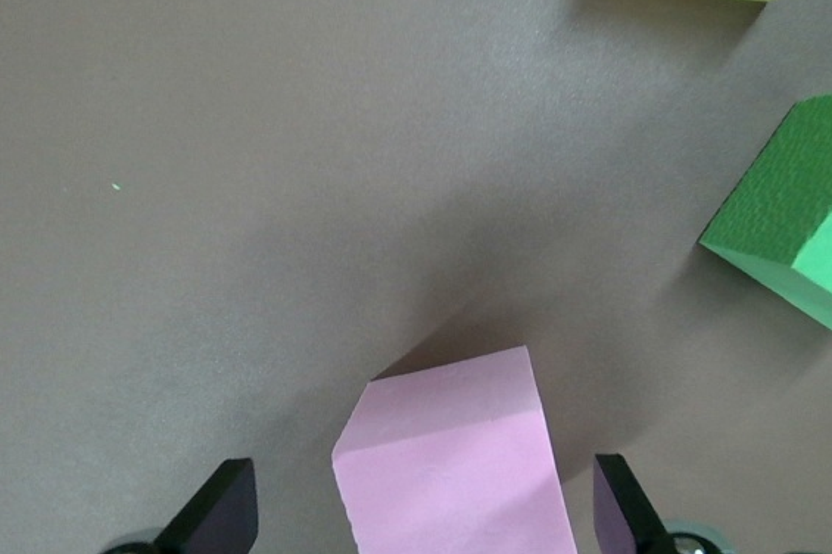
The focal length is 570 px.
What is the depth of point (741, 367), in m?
0.21
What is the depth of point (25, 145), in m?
0.21
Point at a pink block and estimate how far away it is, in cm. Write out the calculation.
Position in the image: (441, 457)
Edges: (351, 521), (555, 470)
Size in pixels = sqrt((555 - 351)^2 + (521 - 470)^2) = 210 px
True size: about 5.9 cm
Depth = focal length * true size / size in pixels = 570 * 5.9 / 210 = 16.0 cm
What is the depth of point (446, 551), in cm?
15.9
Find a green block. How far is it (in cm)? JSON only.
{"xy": [823, 221], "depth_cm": 14.5}
